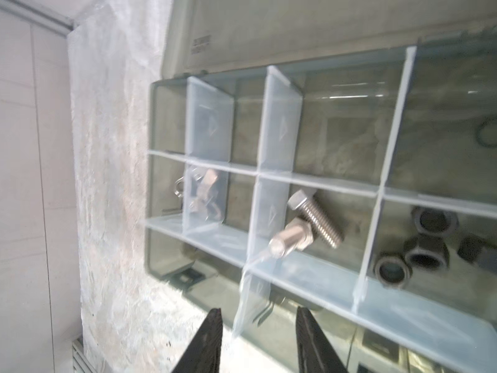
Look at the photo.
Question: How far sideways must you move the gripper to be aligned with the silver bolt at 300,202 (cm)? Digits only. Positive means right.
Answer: 3.4

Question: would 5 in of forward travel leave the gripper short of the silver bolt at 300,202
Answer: No.

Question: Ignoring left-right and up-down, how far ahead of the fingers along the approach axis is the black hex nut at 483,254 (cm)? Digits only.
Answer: 2.5

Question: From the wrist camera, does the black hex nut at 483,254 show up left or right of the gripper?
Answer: right

